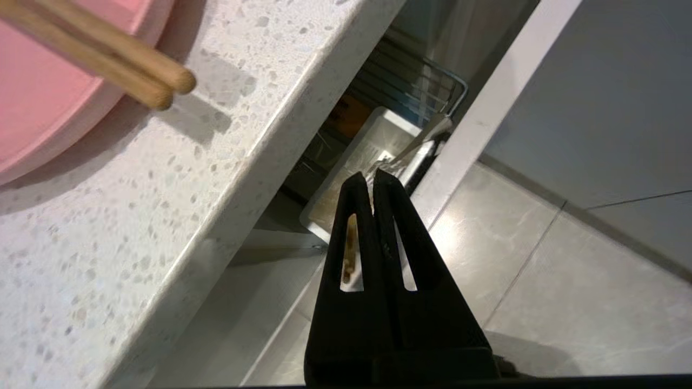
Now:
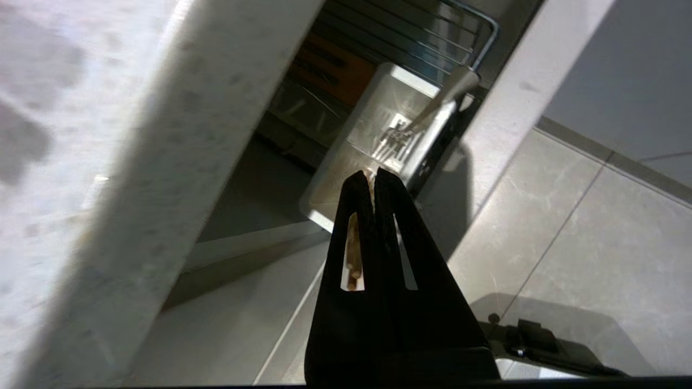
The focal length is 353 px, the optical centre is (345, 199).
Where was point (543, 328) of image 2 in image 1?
[507, 361]
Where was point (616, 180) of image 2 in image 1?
[569, 226]
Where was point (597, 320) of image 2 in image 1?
[554, 354]
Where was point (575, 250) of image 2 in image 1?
[535, 288]
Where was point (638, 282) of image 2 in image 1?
[589, 320]
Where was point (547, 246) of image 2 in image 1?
[511, 283]
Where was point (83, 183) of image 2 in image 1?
[249, 144]
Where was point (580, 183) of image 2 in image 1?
[539, 228]
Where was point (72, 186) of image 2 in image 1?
[241, 146]
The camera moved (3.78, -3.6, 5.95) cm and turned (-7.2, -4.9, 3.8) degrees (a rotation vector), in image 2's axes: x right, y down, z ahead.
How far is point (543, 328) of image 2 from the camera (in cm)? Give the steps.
Match in image 1: (507, 361)
Lens distortion: small
Corrected for the turn = (507, 361) rotated by (7.2, 4.9, -3.8) degrees = (545, 304)
Parallax in y = 304 − 328 = -24 px
Pixels from centre = 304 − 199 = 105 px
Depth = (focal length × move down − pixels from centre × move ahead) ÷ parallax = (353 × (-3.6) − 105 × 5.95) ÷ (-24) = (-1270.8 − 624.75) ÷ (-24) = -1895.55 ÷ (-24) = 79.0 cm
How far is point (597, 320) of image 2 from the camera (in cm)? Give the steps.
Match in image 1: (554, 354)
Lens distortion: small
Corrected for the turn = (554, 354) rotated by (7.2, 4.9, -3.8) degrees = (595, 296)
Parallax in y = 296 − 320 = -24 px
Pixels from centre = 296 − 199 = 97 px
Depth = (focal length × move down − pixels from centre × move ahead) ÷ parallax = (353 × (-3.6) − 97 × 5.95) ÷ (-24) = (-1270.8 − 577.15) ÷ (-24) = -1847.95 ÷ (-24) = 77.0 cm
